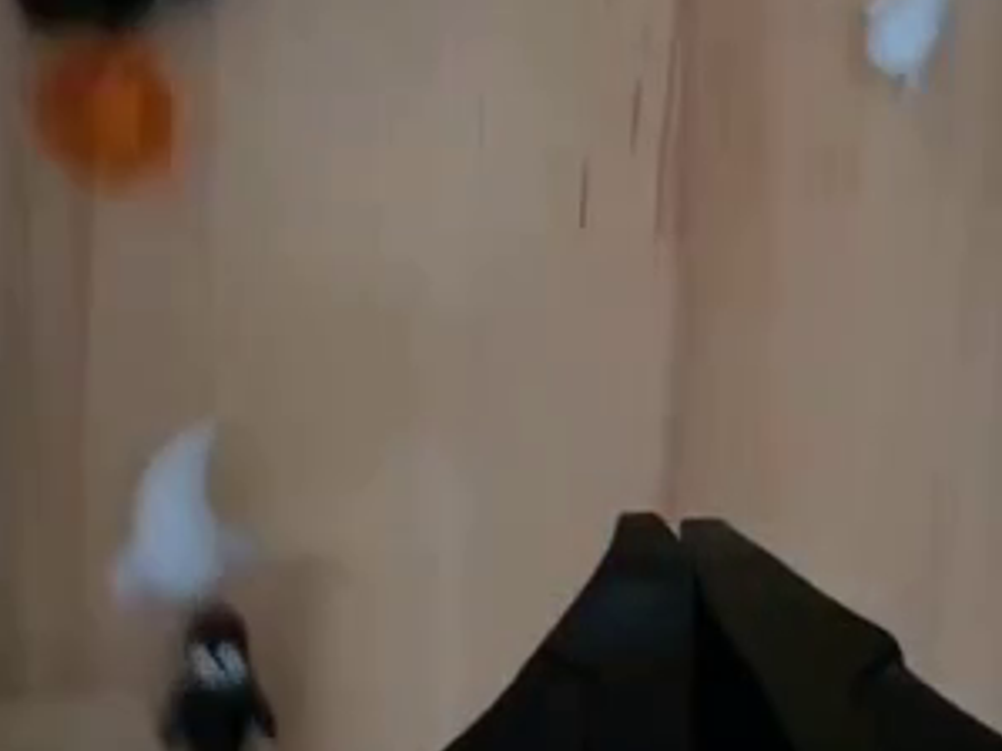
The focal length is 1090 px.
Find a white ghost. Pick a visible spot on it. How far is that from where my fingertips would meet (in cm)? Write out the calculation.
Where the fingertips would meet: pixel (708, 575), depth ~ 11.0 cm
White ghost: pixel (179, 554), depth ~ 20.3 cm
Ahead = object depth - fingertip depth = 20.3 - 11.0 = 9.3 cm
Right of the fingertips ~ -9.0 cm
Down from the fingertips ~ 1.3 cm
Distance = sqrt(ahead**2 + right**2 + down**2) = sqrt(9.3**2 + (-9.0)**2 + 1.3**2) = 13.0 cm
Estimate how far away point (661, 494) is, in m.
0.235
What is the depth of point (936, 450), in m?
0.258
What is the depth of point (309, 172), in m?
0.204
